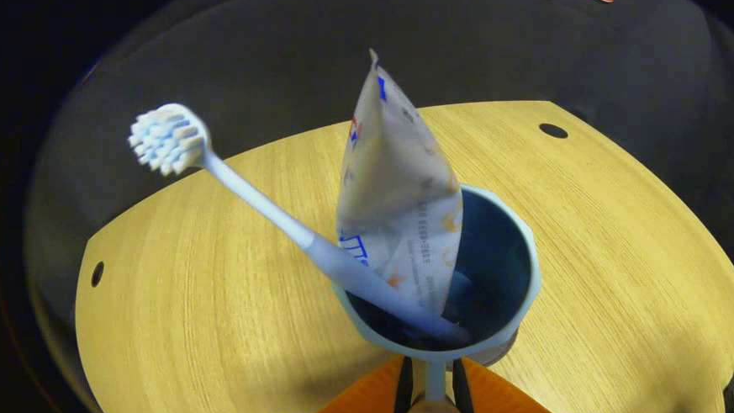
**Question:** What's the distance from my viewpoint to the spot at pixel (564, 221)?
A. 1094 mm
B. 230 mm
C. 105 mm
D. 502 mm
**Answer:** B

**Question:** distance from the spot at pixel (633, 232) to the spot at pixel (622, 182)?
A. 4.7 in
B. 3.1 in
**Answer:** A

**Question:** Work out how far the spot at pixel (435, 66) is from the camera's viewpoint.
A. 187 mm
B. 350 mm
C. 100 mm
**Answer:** B

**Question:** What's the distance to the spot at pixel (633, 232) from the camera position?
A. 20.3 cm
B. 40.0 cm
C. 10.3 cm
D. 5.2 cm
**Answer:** A

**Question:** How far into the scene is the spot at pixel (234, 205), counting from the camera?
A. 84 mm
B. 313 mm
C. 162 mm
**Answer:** B

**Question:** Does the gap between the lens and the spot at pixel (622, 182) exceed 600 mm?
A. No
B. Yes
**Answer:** A

